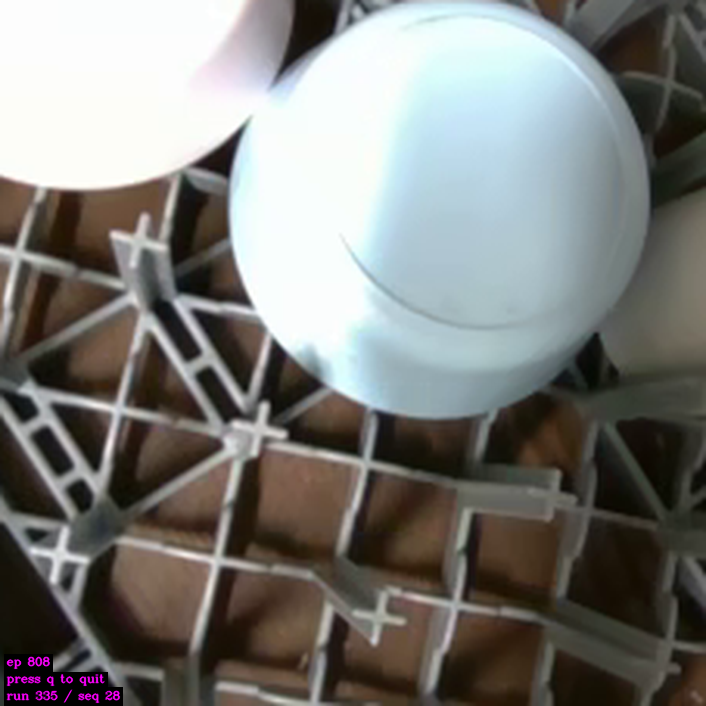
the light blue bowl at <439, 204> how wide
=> 101 millimeters.
